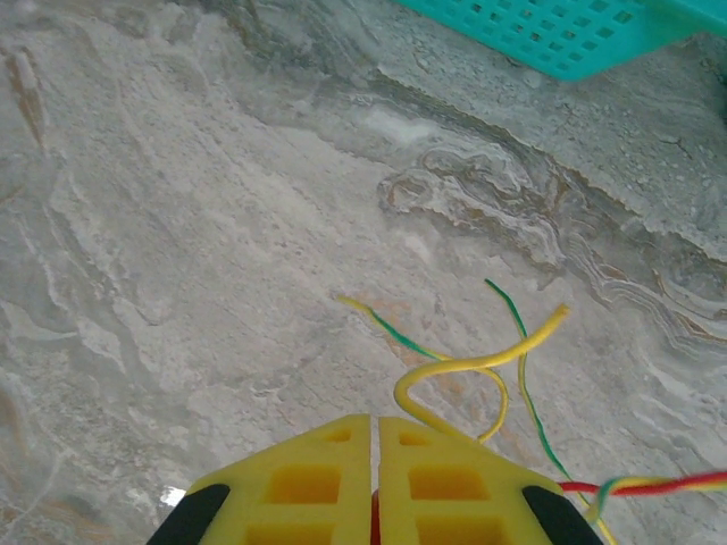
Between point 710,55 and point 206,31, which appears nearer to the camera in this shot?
point 206,31

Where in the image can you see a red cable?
[682,481]

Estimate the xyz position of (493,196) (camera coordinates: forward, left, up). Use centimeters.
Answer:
(23.5, -6.6, 4.0)

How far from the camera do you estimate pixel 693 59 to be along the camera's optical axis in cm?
25.5

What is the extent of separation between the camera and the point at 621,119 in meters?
0.247

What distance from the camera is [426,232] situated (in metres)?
0.230

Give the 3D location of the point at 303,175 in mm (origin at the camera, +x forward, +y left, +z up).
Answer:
(228, 33, 50)

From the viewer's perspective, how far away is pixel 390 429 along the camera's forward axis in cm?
8.2

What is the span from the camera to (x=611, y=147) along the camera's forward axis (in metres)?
0.244

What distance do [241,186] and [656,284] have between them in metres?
0.225

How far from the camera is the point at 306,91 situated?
233 millimetres

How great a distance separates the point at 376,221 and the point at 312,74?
8.6 centimetres

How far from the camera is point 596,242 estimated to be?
0.238m

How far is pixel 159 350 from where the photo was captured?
212 mm

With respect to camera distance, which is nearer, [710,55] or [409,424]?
[409,424]

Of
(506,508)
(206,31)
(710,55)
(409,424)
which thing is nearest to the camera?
(506,508)

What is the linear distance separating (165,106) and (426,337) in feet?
0.581

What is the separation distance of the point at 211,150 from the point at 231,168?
0.54 inches
